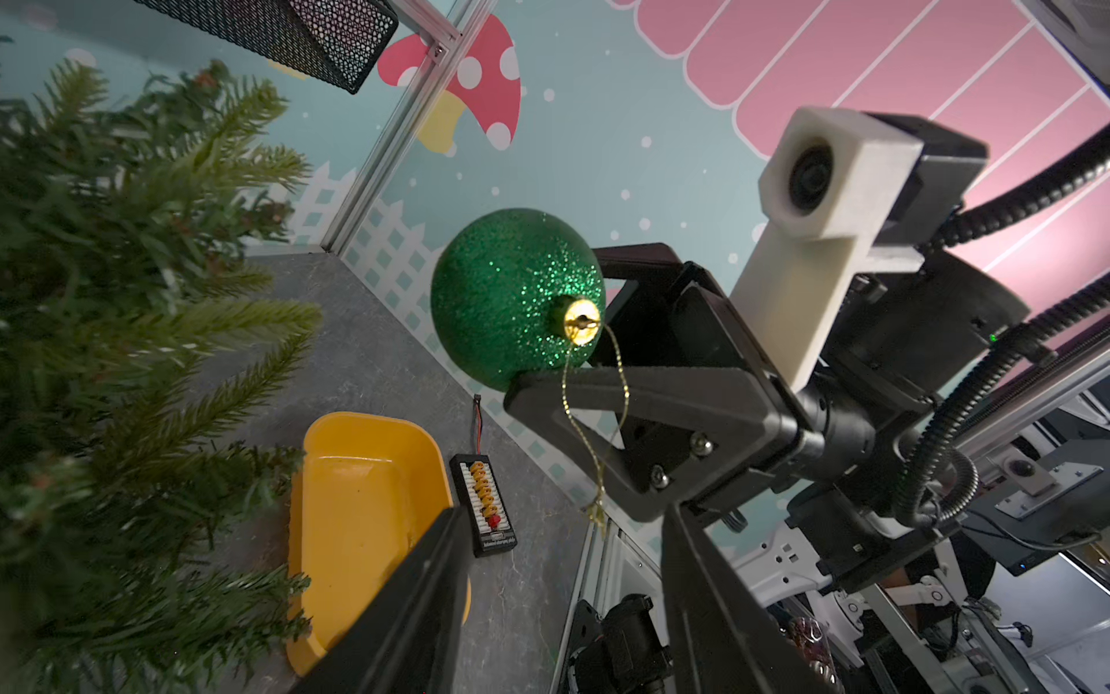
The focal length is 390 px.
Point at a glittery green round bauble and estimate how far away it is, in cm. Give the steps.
Pixel: (518, 261)
Edge pixels: (460, 367), (565, 223)
Apparent size = sqrt((565 - 460)**2 + (367 - 223)**2) = 178 px
Actual size ~ 5.1 cm
Depth = focal length * actual size / apparent size = 390 * 5.1 / 178 = 11.2 cm
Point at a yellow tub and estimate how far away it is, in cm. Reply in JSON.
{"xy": [372, 493], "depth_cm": 48.7}
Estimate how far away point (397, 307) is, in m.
0.814
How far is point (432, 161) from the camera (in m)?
0.728
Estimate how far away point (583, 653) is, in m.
0.499
